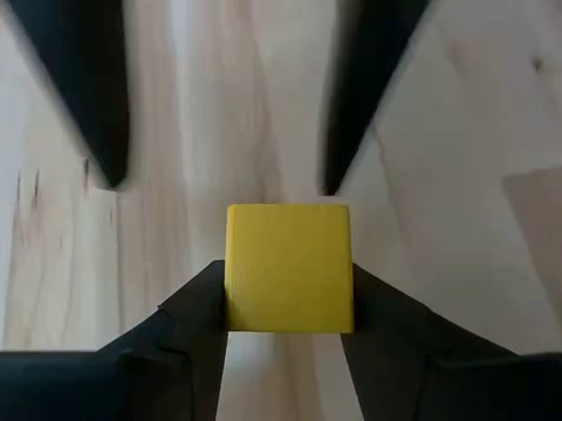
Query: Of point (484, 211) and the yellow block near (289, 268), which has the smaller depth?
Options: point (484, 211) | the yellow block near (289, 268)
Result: the yellow block near (289, 268)
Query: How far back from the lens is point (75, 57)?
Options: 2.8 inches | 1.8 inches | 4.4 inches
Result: 2.8 inches
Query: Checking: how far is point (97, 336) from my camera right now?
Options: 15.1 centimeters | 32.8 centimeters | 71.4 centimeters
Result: 15.1 centimeters
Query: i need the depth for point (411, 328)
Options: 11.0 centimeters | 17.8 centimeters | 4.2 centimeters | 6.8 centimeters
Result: 6.8 centimeters
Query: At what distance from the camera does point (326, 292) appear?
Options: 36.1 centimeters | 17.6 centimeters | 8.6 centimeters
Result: 8.6 centimeters
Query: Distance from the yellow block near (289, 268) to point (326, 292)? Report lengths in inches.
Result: 0.4 inches.
